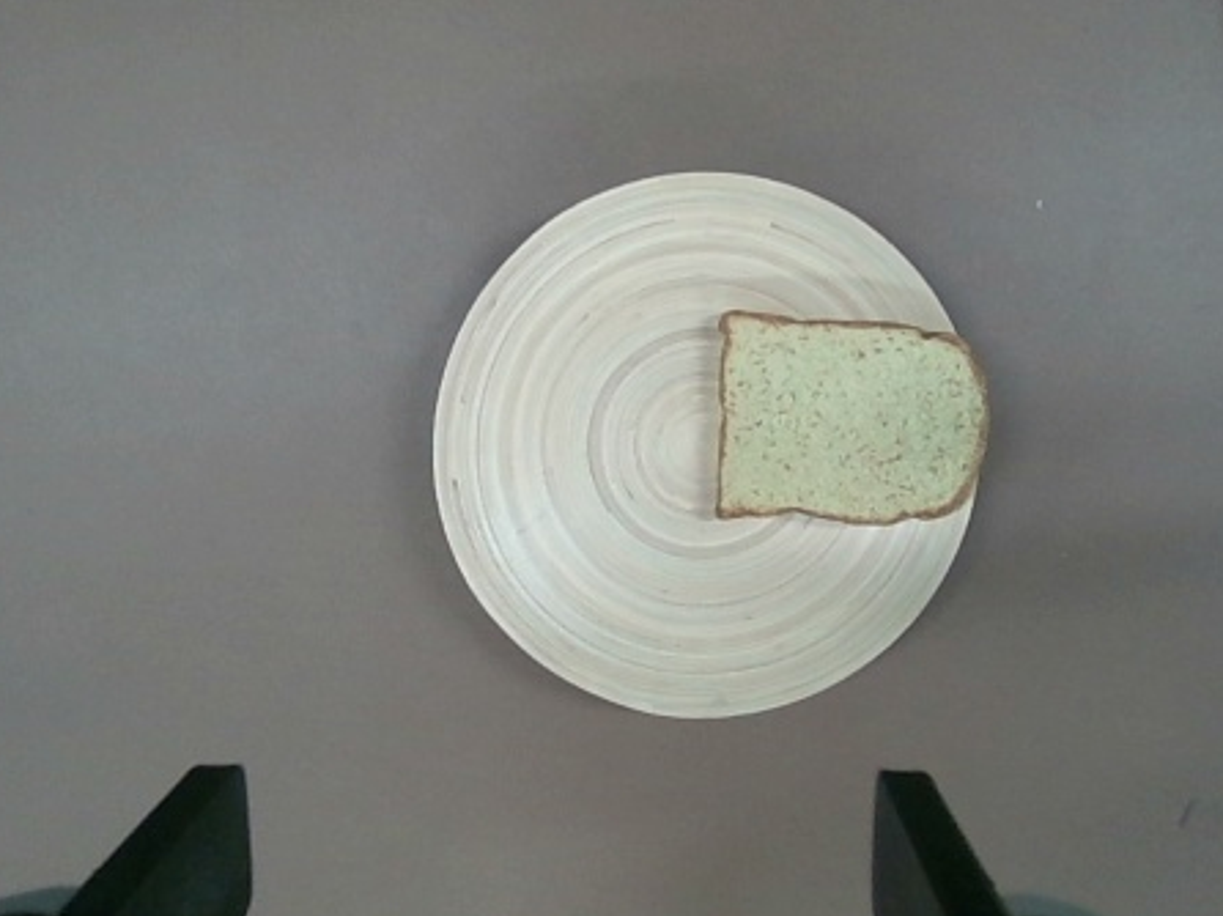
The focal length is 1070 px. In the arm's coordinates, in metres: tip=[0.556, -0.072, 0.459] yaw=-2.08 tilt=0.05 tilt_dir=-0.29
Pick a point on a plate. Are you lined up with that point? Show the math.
Plate: at (593, 544)
Spot straight below the gripper: (620, 506)
Gap right in the picture ≈ -0.016 m
Gap up in the picture ≈ -0.021 m
Picture right, in the arm's axes = (cos(yaw), sin(yaw)) = (cos(-2.08), sin(-2.08)) = (-0.487, -0.873)
Picture up, in the arm's axes = (-sin(yaw), cos(yaw)) = (0.873, -0.487)
Move = gap right × picture right + gap up × picture up = -0.016 × (-0.487, -0.873) + (-0.021) × (0.873, -0.487) = (-0.011, 0.024) m
Target = tip + move = (0.556, -0.072) + (-0.011, 0.024) = (0.545, -0.048) m
Length of the move = √((-0.011)² + 0.024²) = 0.026 m
Lined up (within 0.02 m)? 0.026 ≥ 0.02, so no
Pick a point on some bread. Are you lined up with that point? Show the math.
Bread: at (854, 420)
Spot straight below the gripper: (620, 506)
Gap right in the picture ≈ 0.128 m
Gap up in the picture ≈ 0.049 m
Picture right, in the arm's axes = (cos(yaw), sin(yaw)) = (cos(-2.08), sin(-2.08)) = (-0.487, -0.873)
Picture up, in the arm's axes = (-sin(yaw), cos(yaw)) = (0.873, -0.487)
Move = gap right × picture right + gap up × picture up = 0.128 × (-0.487, -0.873) + 0.049 × (0.873, -0.487) = (-0.020, -0.136) m
Target = tip + move = (0.556, -0.072) + (-0.020, -0.136) = (0.536, -0.208) m
Length of the move = √((-0.020)² + (-0.136)²) = 0.137 m
Lined up (within 0.02 m)? 0.137 ≥ 0.02, so no
